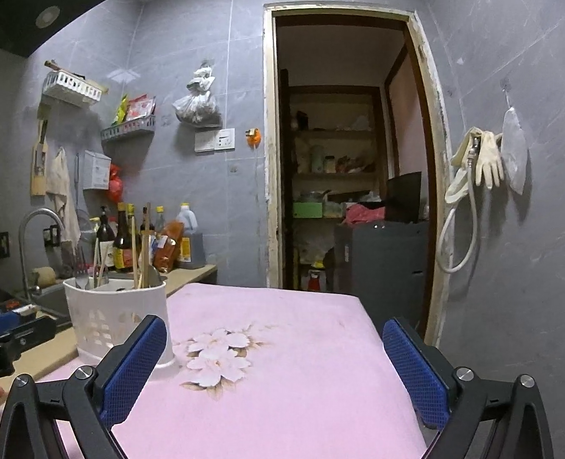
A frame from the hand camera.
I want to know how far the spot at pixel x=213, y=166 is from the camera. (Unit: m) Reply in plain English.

Along the camera's viewing axis, the spot at pixel x=213, y=166 is 1.002 m out.

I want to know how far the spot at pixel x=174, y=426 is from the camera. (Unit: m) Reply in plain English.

Along the camera's viewing axis, the spot at pixel x=174, y=426 is 0.198 m out.

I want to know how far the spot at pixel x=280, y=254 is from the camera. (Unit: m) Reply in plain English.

Along the camera's viewing axis, the spot at pixel x=280, y=254 is 1.043 m out.

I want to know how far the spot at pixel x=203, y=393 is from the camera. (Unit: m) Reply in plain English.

Along the camera's viewing axis, the spot at pixel x=203, y=393 is 0.264 m out.

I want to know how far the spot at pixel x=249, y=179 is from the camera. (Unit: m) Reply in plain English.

Along the camera's viewing axis, the spot at pixel x=249, y=179 is 0.995 m out.

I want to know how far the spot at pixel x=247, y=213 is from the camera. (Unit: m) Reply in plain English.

Along the camera's viewing axis, the spot at pixel x=247, y=213 is 1.006 m out.

